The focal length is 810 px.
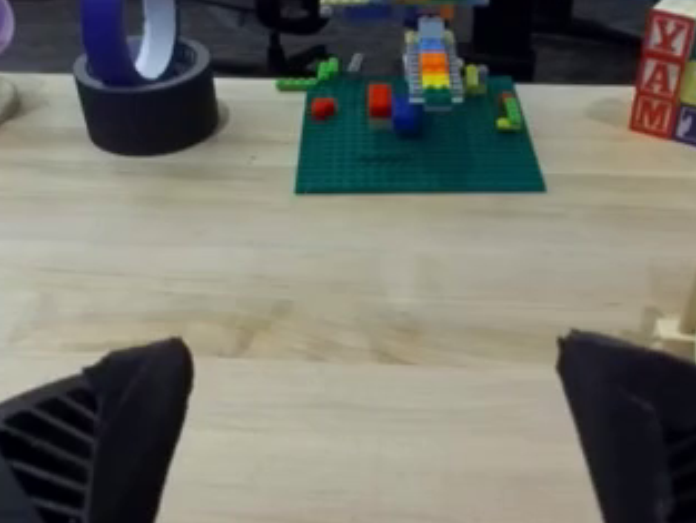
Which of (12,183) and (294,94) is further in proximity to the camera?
(294,94)

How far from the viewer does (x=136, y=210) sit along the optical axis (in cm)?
51.3

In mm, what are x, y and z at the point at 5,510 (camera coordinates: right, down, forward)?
(-52, 38, 123)

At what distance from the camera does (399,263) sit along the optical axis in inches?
18.27

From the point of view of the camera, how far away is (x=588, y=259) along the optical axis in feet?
1.524

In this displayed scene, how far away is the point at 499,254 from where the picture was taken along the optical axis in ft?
1.542

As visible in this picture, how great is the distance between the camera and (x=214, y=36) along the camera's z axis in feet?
8.358

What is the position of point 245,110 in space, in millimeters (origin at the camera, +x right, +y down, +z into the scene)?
(-76, -113, 615)

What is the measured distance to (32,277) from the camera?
462mm

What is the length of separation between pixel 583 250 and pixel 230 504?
0.253 metres

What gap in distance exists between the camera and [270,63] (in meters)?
2.245

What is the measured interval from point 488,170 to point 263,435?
0.839 ft

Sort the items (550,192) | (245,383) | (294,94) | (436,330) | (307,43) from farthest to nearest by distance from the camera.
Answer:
(307,43)
(294,94)
(550,192)
(436,330)
(245,383)

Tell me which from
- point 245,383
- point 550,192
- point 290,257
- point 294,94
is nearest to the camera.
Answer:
point 245,383

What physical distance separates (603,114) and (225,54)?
199.4cm

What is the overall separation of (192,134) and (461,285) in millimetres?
234

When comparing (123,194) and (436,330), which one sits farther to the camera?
(123,194)

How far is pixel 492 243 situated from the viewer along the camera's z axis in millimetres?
478

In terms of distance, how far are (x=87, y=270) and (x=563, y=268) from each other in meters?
0.270

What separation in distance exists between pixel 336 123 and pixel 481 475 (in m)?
0.317

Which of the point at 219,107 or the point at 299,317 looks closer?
the point at 299,317

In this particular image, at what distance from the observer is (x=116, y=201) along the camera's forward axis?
0.520 metres

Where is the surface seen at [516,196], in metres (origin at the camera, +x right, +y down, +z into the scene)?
(0.107, -0.041, 0.516)
